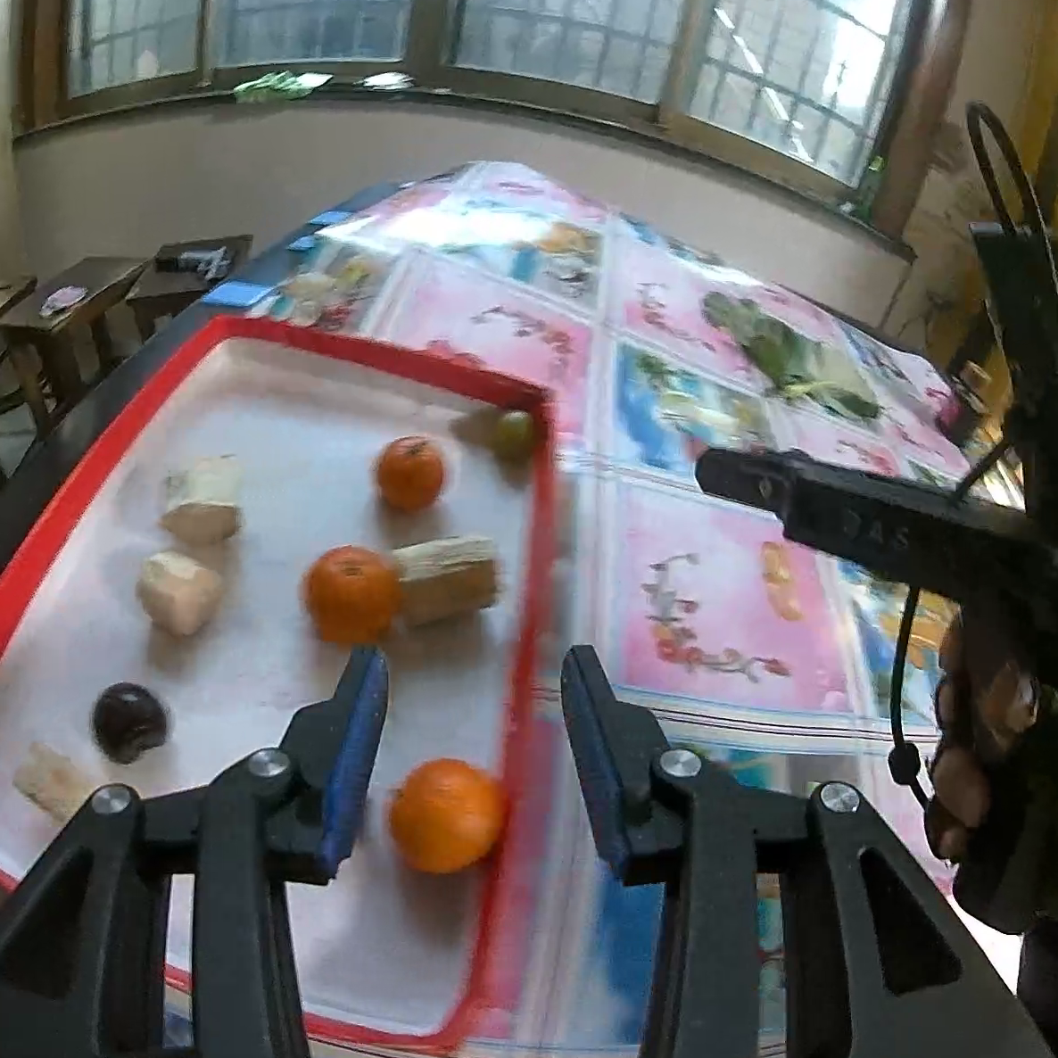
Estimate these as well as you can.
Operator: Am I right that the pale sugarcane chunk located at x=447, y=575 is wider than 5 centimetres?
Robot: no
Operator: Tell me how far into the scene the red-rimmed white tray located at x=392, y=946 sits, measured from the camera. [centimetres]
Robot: 13.1
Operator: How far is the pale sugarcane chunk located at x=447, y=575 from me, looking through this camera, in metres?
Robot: 0.203
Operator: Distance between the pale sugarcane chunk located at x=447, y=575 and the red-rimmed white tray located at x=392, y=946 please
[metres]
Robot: 0.133
